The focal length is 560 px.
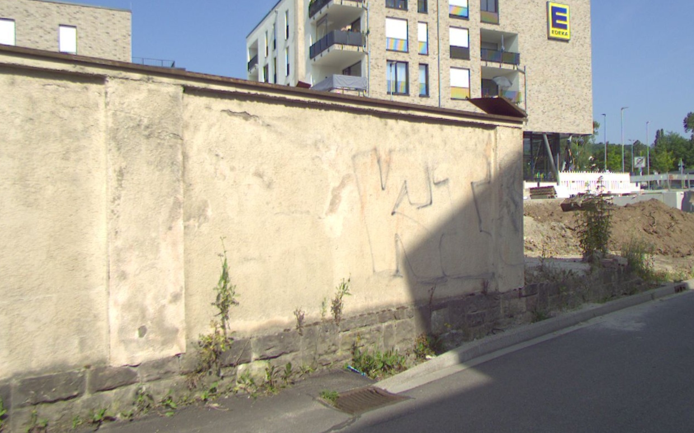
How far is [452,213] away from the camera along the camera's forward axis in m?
6.34

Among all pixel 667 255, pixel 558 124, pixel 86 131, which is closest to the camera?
pixel 86 131

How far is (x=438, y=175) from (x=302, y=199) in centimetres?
187

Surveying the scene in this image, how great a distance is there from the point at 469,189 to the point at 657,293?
15.4 ft

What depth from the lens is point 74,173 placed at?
3.84m

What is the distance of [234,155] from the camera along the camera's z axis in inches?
181

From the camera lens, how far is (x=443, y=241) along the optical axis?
6.25 meters

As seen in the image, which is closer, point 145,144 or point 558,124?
point 145,144

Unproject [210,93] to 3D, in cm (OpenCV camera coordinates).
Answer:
(-110, -96, 444)

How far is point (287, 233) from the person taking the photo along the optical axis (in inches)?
195

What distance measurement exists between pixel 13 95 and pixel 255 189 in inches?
73.7

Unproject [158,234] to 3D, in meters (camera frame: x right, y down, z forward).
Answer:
(-1.40, 0.12, 4.16)

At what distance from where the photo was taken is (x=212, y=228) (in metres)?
4.48

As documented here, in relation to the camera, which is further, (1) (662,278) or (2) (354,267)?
(1) (662,278)

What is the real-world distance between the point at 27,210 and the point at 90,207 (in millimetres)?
387

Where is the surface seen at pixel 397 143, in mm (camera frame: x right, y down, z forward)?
(535, -733, 5768)

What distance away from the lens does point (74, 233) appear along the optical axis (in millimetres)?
3857

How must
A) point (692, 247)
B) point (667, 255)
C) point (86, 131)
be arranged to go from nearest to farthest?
point (86, 131) < point (667, 255) < point (692, 247)

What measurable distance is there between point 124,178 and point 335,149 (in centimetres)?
200

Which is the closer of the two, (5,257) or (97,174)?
(5,257)

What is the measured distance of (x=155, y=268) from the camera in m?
4.14

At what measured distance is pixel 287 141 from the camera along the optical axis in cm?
493

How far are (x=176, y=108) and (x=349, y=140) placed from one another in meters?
1.74
